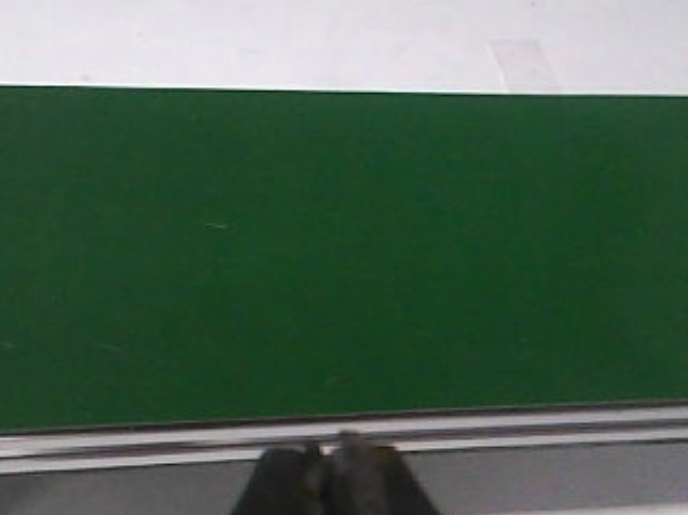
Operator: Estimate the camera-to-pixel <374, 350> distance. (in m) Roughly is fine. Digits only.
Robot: 0.34
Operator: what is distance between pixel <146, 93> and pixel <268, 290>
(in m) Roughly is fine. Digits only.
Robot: 0.10
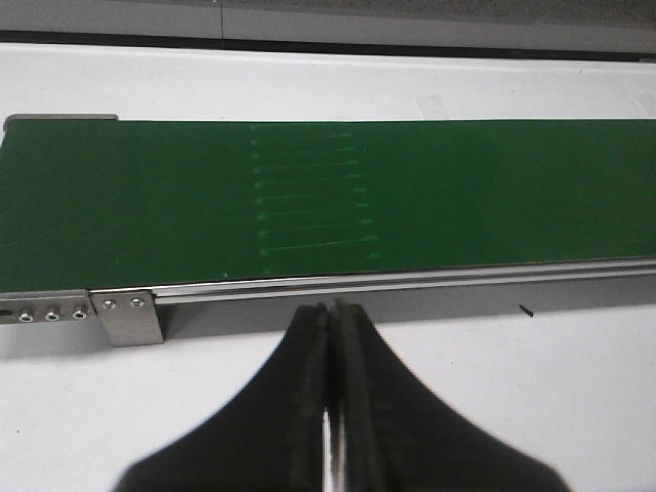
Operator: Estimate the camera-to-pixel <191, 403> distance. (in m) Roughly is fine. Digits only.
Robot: 0.33
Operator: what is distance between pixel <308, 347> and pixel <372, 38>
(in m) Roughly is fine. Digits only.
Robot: 0.56
